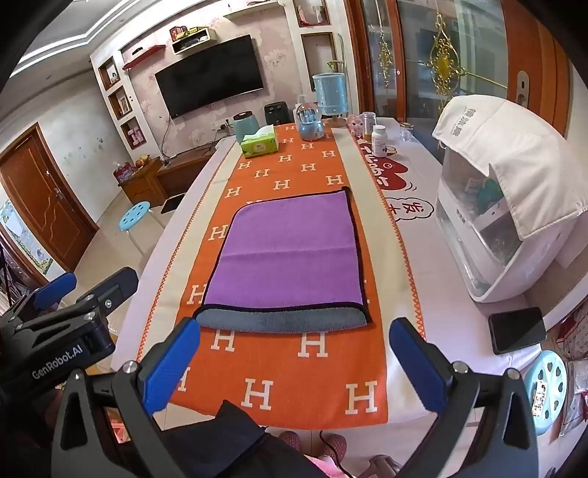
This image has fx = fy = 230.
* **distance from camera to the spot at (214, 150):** 80 inches
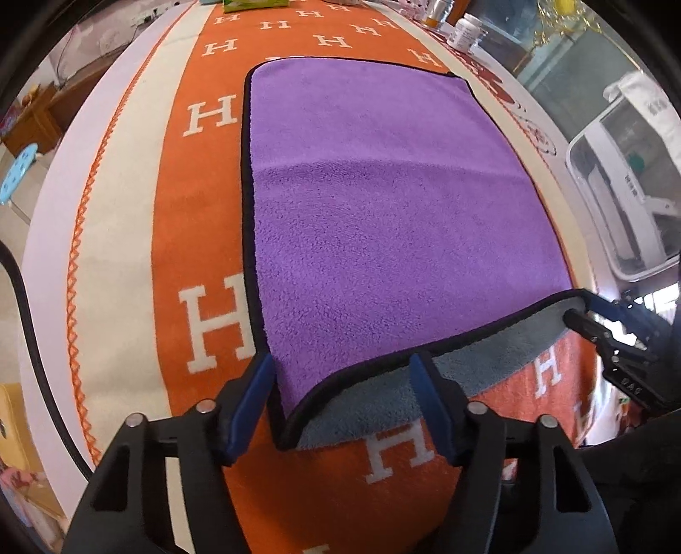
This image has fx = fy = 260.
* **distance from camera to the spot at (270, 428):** 5 inches
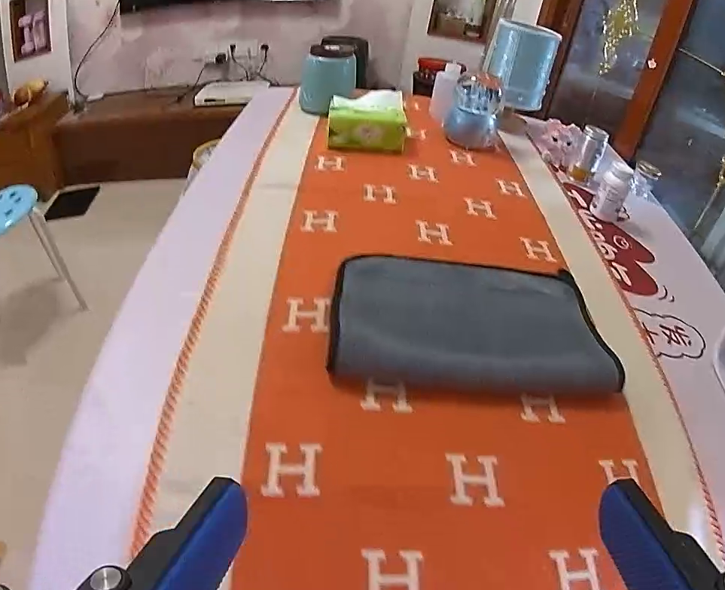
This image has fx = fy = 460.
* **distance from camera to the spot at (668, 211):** 33 inches
